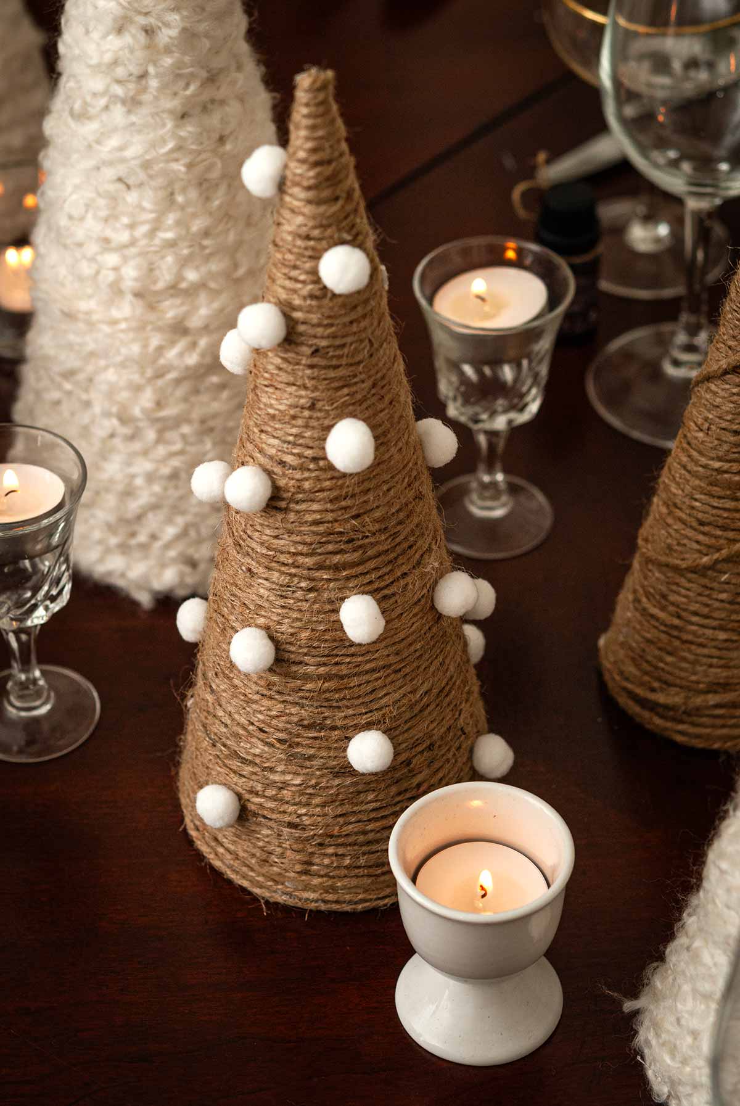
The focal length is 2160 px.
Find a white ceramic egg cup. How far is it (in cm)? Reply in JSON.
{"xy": [479, 952], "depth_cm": 57.8}
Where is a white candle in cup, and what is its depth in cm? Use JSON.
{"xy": [481, 877], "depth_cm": 60.5}
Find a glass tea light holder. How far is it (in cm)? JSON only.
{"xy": [493, 377], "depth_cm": 74.4}
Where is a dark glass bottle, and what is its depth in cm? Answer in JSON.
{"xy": [575, 249], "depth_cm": 83.3}
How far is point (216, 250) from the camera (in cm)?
69.4
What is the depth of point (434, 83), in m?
1.005
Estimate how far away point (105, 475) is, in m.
0.738
